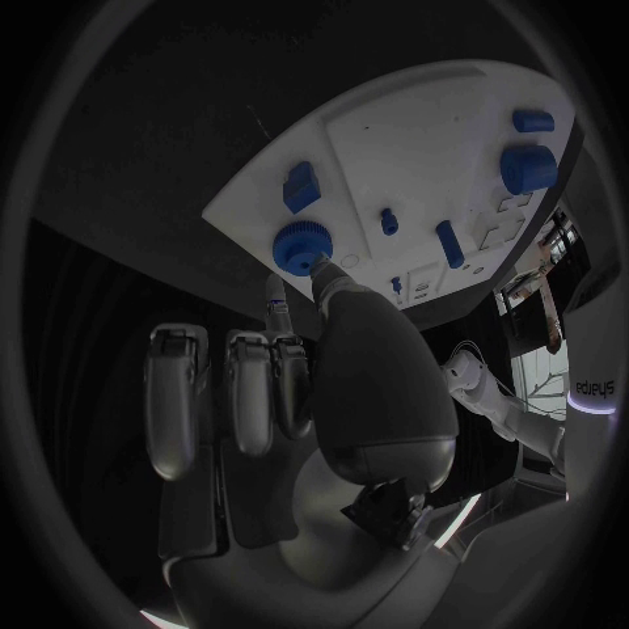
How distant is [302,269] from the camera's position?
0.566 ft

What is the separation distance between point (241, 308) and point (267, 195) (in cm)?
20.5

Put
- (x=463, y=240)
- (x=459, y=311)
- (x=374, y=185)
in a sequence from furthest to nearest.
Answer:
(x=459, y=311) > (x=463, y=240) > (x=374, y=185)

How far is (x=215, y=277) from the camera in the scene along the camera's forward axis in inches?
8.16

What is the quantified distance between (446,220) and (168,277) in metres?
0.33

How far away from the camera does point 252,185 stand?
11.2cm

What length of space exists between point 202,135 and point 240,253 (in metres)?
0.11

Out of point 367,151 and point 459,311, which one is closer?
point 367,151

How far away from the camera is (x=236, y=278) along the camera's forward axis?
217 millimetres

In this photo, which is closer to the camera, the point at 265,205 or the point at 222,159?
the point at 222,159

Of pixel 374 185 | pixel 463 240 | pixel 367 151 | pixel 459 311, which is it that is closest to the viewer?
pixel 367 151

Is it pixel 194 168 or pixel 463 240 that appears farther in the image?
pixel 463 240

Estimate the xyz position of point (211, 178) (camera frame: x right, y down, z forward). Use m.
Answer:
(-0.075, -0.081, 0.104)

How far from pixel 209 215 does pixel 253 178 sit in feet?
0.16

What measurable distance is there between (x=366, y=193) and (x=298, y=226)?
61mm

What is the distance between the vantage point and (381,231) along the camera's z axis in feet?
0.48

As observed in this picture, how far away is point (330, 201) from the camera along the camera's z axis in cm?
13.3

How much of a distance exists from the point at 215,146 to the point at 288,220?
0.08 m

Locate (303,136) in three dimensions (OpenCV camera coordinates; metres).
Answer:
(-0.005, -0.088, 0.088)

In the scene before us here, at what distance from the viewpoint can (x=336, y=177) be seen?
0.12 meters

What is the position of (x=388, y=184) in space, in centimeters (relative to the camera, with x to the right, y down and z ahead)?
(5.5, -7.4, 10.5)

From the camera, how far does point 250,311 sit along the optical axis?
1.012 feet

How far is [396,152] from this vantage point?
0.09 meters
